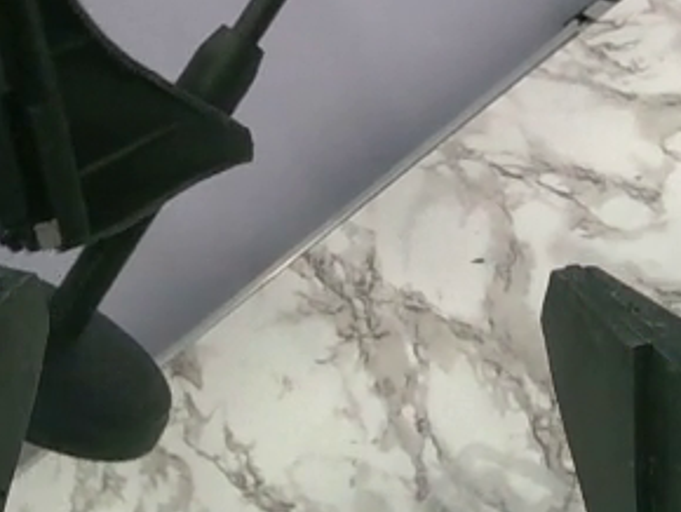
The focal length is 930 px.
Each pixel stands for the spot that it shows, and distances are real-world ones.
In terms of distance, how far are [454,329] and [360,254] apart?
10.3 centimetres

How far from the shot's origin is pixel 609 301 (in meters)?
0.122

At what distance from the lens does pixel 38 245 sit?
10.91 inches

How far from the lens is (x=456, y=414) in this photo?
1.849 ft

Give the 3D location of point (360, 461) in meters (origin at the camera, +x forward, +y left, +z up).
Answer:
(0.570, -0.012, -0.123)

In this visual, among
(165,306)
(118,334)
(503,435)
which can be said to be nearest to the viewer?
(118,334)

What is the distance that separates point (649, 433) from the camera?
10.5 cm

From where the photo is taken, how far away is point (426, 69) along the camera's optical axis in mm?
725

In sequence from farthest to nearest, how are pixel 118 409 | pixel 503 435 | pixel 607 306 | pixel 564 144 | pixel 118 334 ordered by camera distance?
pixel 564 144
pixel 503 435
pixel 118 334
pixel 118 409
pixel 607 306

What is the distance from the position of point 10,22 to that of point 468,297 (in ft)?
1.334

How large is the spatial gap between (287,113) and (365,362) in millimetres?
194

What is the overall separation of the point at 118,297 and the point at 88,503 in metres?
0.145

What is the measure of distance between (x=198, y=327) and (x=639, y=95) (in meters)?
0.370

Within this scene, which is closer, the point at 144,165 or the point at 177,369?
the point at 144,165

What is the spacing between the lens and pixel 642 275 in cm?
57.2

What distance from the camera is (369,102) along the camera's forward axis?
2.340 ft

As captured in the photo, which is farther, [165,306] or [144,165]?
[165,306]

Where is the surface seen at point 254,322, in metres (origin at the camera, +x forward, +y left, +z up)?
(0.670, 0.062, -0.047)

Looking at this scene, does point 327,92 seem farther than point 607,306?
Yes

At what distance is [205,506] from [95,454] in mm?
266

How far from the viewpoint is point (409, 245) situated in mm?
658

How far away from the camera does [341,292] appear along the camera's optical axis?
0.656 metres

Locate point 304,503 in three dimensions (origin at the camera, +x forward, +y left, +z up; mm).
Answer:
(567, 22, -147)
